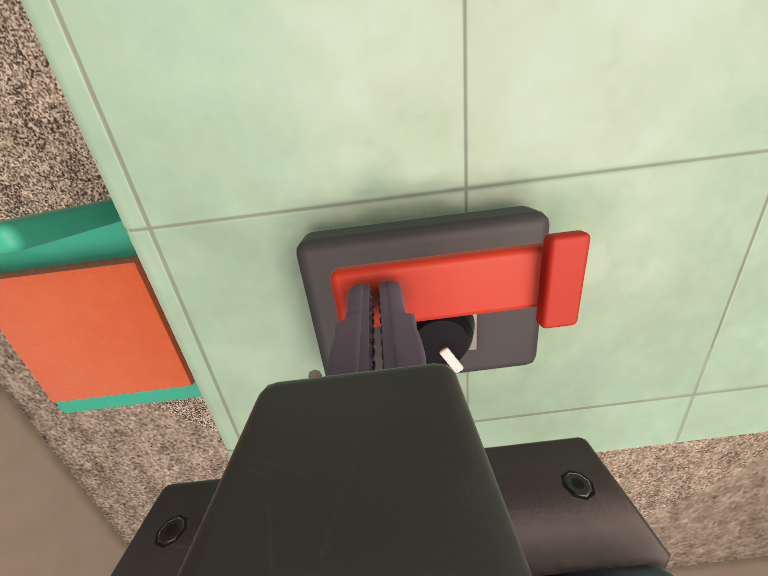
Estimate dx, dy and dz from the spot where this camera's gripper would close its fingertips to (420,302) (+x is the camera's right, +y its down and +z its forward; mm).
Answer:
(24, 3, 3)

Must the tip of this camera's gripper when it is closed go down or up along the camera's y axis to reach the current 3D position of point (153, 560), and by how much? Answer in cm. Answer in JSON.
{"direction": "down", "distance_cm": 3.7}

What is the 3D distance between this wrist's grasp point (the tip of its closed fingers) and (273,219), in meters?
0.18

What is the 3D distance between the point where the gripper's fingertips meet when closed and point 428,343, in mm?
91

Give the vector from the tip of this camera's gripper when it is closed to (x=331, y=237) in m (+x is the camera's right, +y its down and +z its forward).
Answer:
(-0.040, -0.048, 0.098)

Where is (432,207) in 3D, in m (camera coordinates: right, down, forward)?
(0.046, -0.077, 0.300)

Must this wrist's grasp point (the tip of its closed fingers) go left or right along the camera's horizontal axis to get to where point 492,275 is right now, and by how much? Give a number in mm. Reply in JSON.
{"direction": "right", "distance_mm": 62}

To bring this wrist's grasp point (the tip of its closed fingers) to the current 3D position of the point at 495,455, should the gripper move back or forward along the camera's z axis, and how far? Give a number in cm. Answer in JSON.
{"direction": "back", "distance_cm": 11.1}

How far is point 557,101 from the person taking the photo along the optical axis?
0.881 feet

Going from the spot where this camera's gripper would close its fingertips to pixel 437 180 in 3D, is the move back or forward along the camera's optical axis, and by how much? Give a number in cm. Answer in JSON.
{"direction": "forward", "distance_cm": 12.2}

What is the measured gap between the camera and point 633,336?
373mm

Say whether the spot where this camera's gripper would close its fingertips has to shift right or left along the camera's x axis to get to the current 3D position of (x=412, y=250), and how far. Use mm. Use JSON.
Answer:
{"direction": "right", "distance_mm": 28}

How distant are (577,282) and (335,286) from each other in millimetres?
124

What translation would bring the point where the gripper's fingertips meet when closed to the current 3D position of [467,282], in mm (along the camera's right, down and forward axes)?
(49, -8, -1)

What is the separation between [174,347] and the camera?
2.062 feet

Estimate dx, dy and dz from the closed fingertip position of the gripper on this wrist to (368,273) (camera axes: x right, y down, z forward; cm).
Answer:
(-0.4, -1.2, -0.5)

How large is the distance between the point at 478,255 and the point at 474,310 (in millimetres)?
31

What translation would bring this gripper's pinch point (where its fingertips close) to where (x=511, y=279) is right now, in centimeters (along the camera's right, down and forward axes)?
(7.2, -0.9, -0.1)

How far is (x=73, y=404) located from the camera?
73.5 cm
